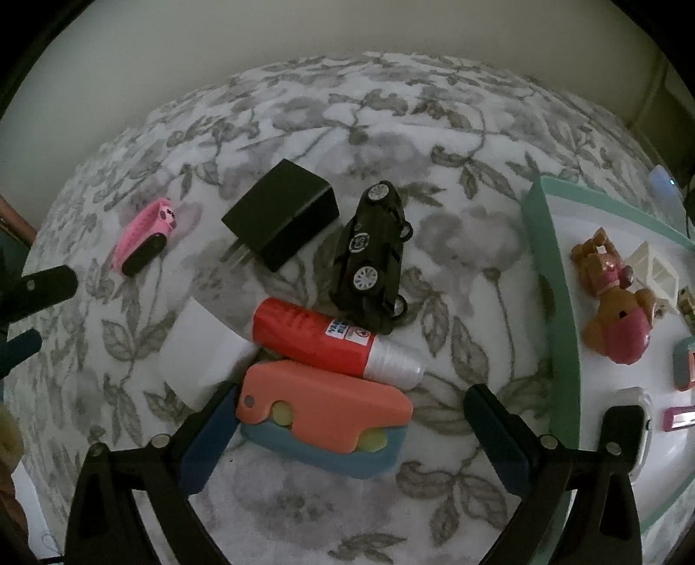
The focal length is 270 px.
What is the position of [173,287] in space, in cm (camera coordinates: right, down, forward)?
(-11.8, -1.2, 14.9)

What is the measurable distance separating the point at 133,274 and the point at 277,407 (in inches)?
6.37

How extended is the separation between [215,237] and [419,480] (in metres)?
0.183

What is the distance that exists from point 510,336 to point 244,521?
0.561ft

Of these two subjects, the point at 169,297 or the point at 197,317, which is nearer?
the point at 197,317

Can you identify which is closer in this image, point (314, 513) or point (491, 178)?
point (314, 513)

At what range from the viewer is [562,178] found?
15.0 centimetres

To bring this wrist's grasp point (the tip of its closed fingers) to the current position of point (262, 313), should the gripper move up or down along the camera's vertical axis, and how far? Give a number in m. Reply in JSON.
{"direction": "up", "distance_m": 0.033}

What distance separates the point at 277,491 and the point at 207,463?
0.170ft

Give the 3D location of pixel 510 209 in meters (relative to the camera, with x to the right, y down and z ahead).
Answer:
(0.103, -0.063, 0.144)

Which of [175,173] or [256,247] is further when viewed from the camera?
[175,173]

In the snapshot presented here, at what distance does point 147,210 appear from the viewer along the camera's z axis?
0.163 meters

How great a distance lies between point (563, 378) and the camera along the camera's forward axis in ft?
0.308

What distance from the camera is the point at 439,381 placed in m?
0.117

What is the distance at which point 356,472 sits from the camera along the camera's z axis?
0.303 feet

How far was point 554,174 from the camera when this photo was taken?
5.94 inches

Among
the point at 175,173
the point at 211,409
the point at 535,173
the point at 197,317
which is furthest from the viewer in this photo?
the point at 175,173

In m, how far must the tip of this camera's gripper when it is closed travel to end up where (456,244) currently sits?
0.092

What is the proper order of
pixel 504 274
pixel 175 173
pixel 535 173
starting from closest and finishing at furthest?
pixel 504 274
pixel 535 173
pixel 175 173

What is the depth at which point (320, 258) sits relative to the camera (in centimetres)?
14.3

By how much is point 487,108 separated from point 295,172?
0.678ft

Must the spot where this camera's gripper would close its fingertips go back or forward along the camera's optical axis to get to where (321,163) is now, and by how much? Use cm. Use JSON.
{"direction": "forward", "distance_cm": 3.6}

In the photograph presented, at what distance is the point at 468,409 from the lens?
4.11 inches

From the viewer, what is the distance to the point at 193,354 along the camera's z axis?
105mm

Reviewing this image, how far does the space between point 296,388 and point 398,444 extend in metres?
0.047

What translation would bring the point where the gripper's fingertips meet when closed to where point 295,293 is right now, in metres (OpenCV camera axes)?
(-0.031, -0.043, 0.009)

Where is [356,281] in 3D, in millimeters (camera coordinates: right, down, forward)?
(2, -9, 104)
